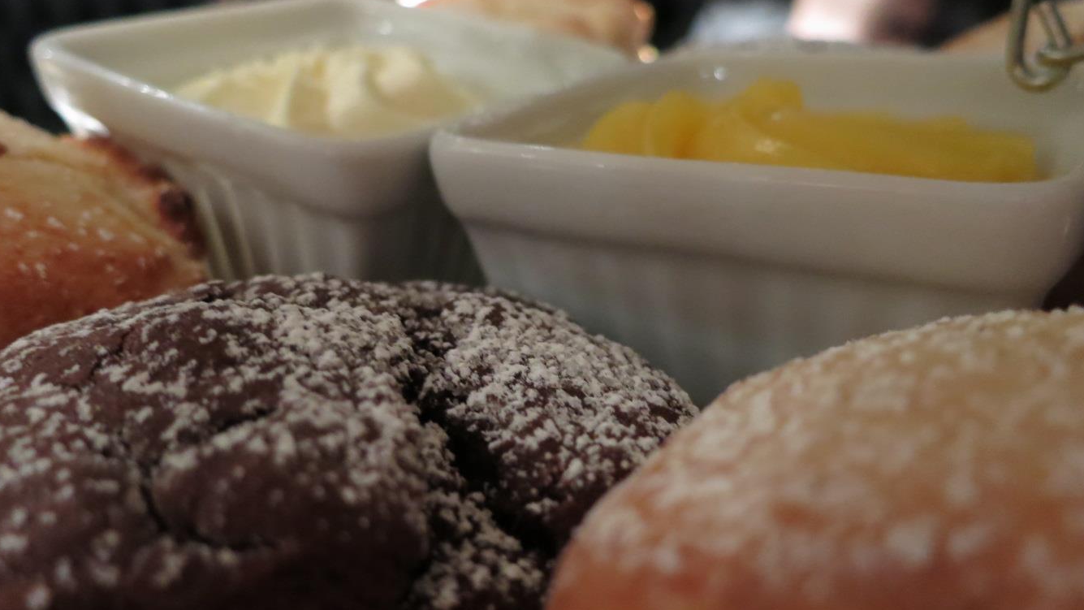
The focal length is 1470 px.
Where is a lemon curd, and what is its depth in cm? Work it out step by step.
Position in the image: (812, 137)
Opposite edges: (598, 122), (1034, 157)
Size in pixels = √((1034 − 598)² + (157 − 122)²) = 437 px
True size ≈ 4.8 cm
Distance from the camera = focal length × true size / size in pixels = 1470 × 4.8 / 437 = 16.1 cm
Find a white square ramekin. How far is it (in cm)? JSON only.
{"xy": [779, 227], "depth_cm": 15.1}
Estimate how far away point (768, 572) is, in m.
0.104
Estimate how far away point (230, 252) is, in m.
0.200
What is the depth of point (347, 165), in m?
0.171
